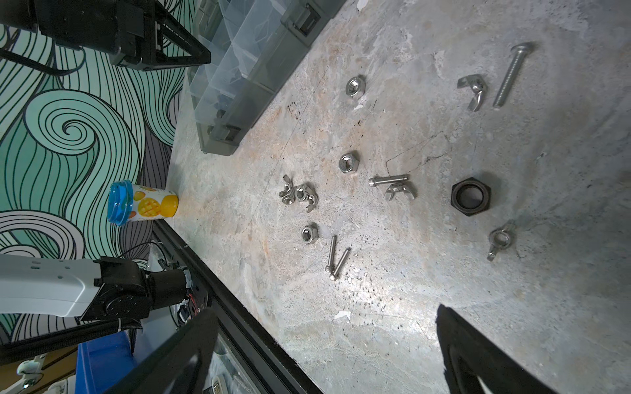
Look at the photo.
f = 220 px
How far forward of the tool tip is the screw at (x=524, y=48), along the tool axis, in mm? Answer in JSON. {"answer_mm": 117}
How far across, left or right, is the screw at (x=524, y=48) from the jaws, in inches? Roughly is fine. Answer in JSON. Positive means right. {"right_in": 5}
